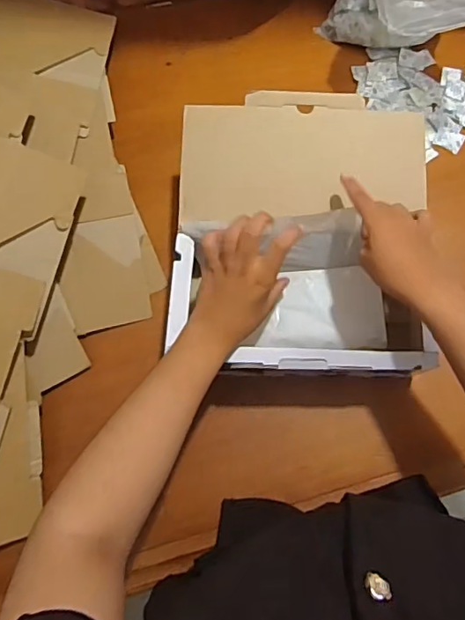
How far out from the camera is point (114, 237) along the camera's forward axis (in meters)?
0.633

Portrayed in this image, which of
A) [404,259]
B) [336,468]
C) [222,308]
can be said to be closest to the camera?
[404,259]

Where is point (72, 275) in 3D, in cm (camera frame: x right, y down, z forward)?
(-18.4, -5.0, 61.4)

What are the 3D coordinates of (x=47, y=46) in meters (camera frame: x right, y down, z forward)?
(-0.245, -0.361, 0.650)

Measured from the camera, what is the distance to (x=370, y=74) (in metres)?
0.672

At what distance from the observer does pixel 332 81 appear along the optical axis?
2.240 ft

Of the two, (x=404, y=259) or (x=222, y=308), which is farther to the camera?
(x=222, y=308)

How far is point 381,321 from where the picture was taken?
1.806ft

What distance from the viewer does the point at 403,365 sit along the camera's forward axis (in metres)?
0.489

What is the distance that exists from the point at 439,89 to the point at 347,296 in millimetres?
367

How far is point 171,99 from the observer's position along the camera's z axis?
0.679 meters

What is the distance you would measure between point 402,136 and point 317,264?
0.566 ft

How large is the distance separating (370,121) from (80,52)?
41.4 cm

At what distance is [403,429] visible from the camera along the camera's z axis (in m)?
0.655

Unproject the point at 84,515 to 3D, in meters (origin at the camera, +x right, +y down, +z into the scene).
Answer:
(-0.096, 0.132, 0.375)

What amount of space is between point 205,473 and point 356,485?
16.4 centimetres

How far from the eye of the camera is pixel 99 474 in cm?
39.7

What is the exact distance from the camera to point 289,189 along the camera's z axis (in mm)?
540

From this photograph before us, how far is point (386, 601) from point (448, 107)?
25.09 inches

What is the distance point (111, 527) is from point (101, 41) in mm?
609

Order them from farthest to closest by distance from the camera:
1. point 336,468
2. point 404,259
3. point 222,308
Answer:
point 336,468
point 222,308
point 404,259
